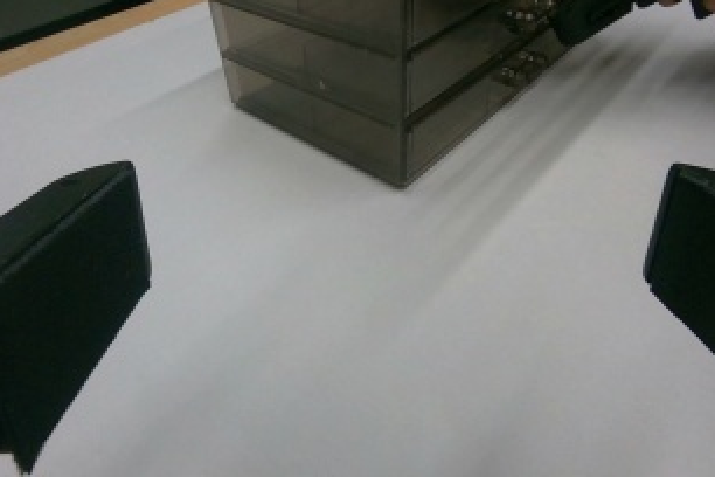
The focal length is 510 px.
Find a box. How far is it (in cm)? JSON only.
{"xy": [382, 12], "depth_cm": 20.1}
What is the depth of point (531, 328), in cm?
19.0
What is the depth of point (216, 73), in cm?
35.8
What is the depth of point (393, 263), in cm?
21.7
